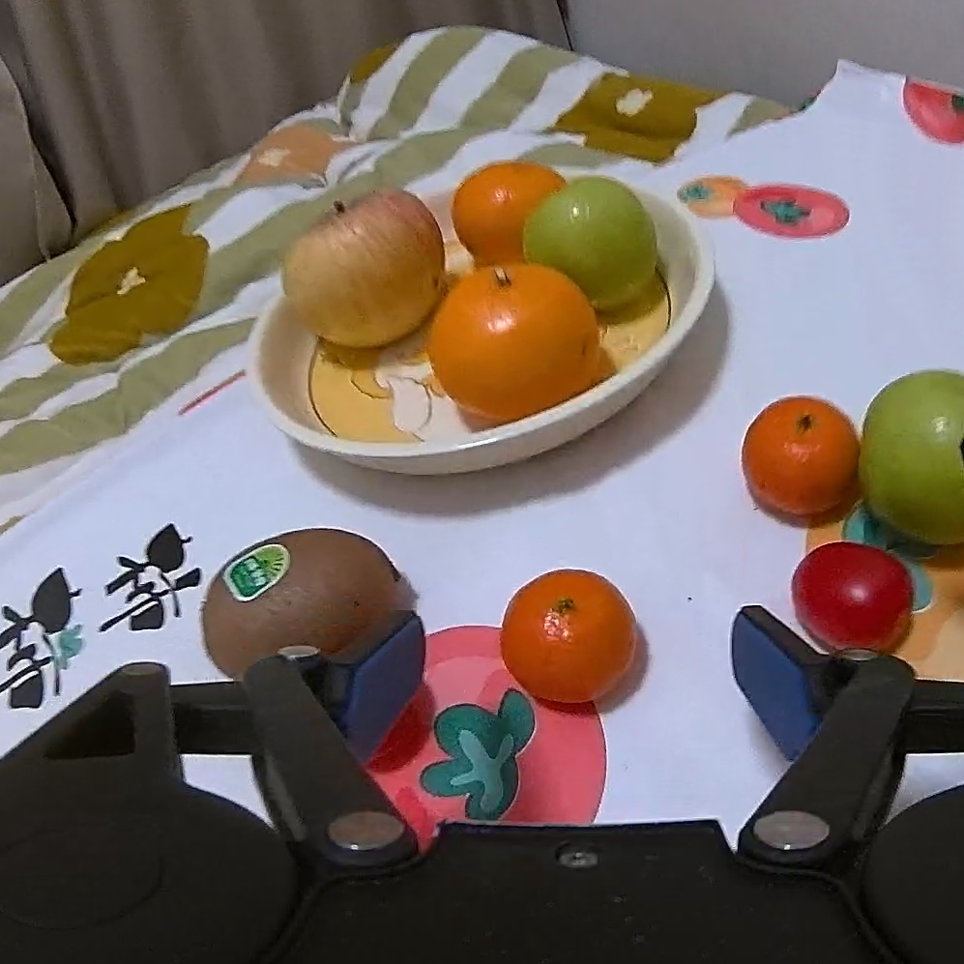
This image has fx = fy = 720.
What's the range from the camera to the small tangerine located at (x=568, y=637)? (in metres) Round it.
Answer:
About 0.18 metres.
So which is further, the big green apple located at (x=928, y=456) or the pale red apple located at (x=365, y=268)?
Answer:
The pale red apple.
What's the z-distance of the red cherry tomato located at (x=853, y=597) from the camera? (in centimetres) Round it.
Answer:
About 18 centimetres.
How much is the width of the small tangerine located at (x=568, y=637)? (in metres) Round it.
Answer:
About 0.04 metres.
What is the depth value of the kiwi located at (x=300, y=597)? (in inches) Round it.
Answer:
About 8 inches.
